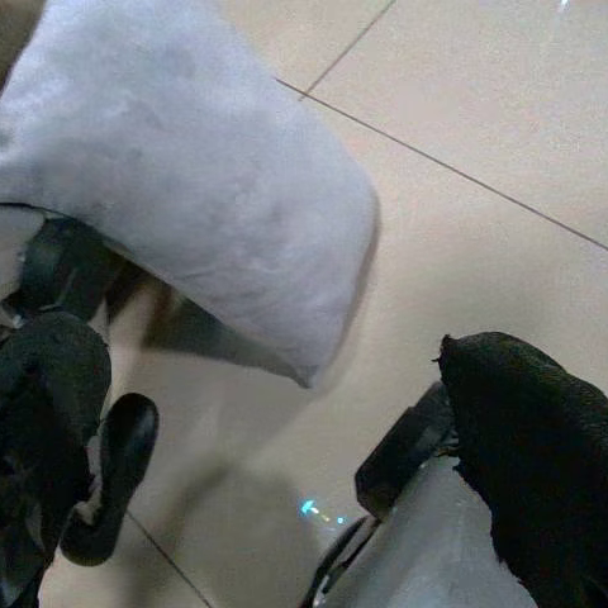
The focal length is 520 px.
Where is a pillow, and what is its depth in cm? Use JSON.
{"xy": [141, 123], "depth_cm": 34.9}
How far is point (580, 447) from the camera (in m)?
0.067
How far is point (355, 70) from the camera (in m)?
0.727
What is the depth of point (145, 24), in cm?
35.4
